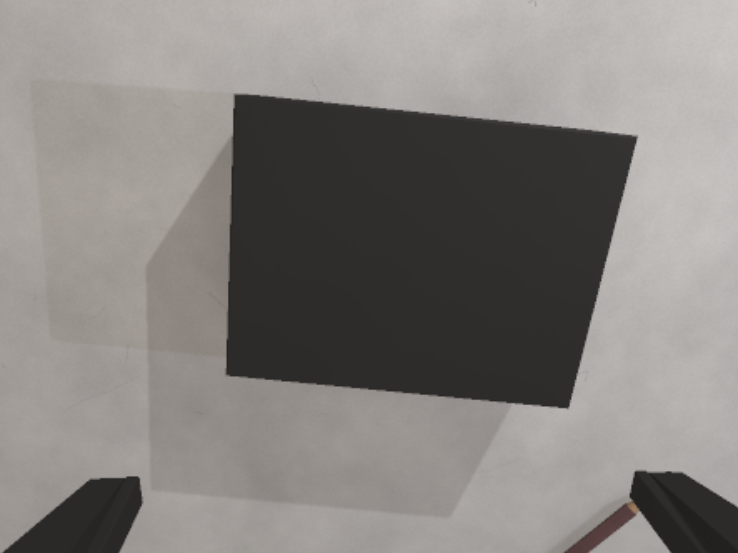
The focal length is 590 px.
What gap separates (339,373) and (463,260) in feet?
0.211

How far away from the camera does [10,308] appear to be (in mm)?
268

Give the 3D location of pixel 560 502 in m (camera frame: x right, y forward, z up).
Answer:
(0.099, 0.300, -0.117)

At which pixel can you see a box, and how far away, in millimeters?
[417,249], 214 millimeters

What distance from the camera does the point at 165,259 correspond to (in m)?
0.263

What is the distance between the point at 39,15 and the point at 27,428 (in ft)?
0.621

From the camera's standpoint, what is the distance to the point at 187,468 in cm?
29.3

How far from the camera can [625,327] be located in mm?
274

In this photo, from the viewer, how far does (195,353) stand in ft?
0.904

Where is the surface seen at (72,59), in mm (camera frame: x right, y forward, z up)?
(-119, 240, 86)

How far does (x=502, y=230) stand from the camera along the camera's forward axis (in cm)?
21.3

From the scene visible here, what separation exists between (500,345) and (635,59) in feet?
0.412

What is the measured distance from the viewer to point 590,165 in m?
0.207

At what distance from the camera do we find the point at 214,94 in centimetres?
24.4
